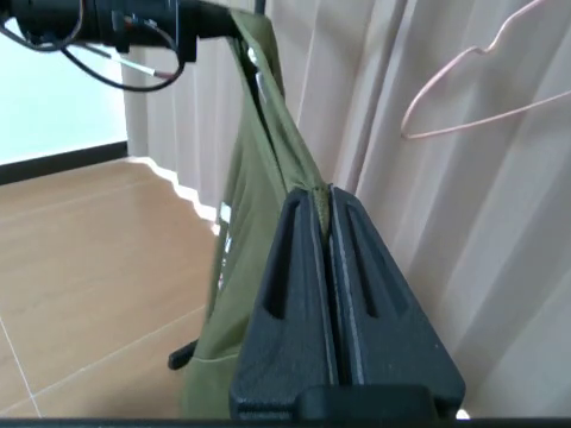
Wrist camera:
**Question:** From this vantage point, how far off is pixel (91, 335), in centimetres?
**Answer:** 110.2

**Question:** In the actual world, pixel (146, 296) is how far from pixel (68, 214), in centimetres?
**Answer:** 56.2

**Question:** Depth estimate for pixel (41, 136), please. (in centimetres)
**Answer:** 180.1

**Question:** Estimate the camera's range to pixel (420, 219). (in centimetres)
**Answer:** 86.9

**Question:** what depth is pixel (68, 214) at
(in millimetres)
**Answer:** 1508

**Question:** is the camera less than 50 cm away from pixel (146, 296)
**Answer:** No.

